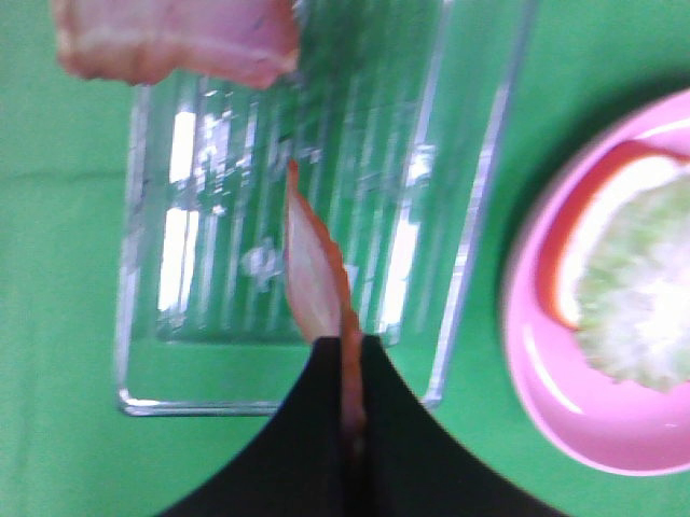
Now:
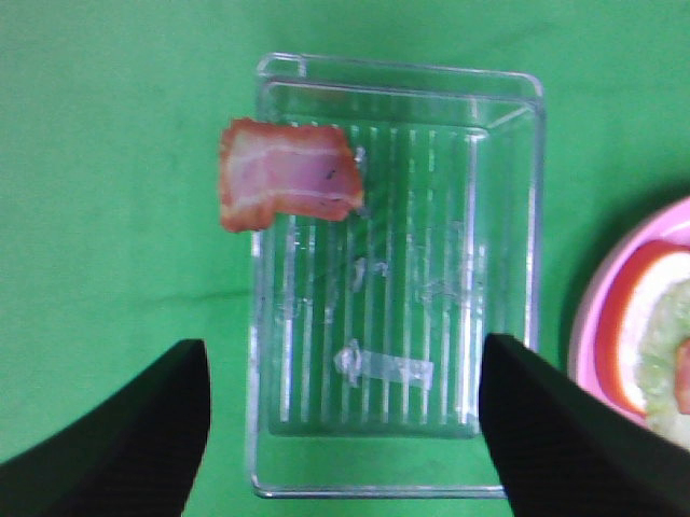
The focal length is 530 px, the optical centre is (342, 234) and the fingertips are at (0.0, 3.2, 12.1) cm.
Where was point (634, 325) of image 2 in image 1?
[586, 235]
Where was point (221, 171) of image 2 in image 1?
out of view
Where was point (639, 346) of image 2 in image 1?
[587, 258]
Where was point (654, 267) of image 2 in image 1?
[624, 172]
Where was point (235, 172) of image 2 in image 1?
out of view
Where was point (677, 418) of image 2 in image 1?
[608, 334]
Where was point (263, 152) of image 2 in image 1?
out of view
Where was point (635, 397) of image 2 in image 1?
[570, 312]
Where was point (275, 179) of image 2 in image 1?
[178, 20]
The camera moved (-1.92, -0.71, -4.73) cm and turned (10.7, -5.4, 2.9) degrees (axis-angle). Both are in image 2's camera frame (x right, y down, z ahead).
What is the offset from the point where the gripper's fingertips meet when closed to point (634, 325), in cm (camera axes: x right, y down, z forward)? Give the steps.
In image 1: (586, 235)
Lens distortion: small, but the parallax is too slight for a reliable depth
Estimated depth ≈ 28.5 cm
Right of the camera ≈ 15.5 cm
Down from the camera ≈ 4.8 cm
Offset = (right, down, depth) - fingertips = (15.5, 4.8, 28.5) - (0.0, 3.2, 12.1) = (15.5, 1.6, 16.4) cm
Is that point where the fingertips would close? no
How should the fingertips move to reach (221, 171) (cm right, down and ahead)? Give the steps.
In image 1: out of view, so can't triangulate
Estimated depth ≈ 18.8 cm
Right of the camera = (x - centre x) * depth / focal length = (221 - 342) * 18.8 / 530 = -4.3 cm
Down from the camera = (y - centre y) * depth / focal length = (171 - 234) * 18.8 / 530 = -2.2 cm
Offset = (right, down, depth) - fingertips = (-4.3, -2.2, 18.8) - (0.0, 3.2, 12.1) = (-4.3, -5.4, 6.7) cm
Is that point where the fingertips would close? no
